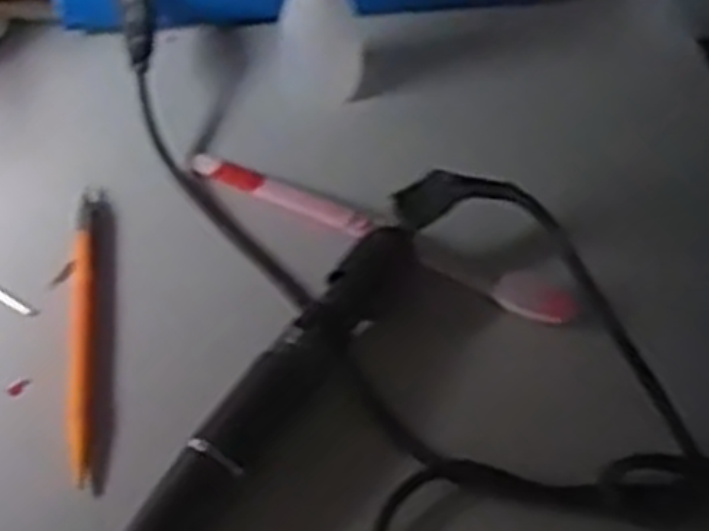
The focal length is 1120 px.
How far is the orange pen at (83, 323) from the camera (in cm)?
44.1
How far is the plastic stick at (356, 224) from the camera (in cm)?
45.1
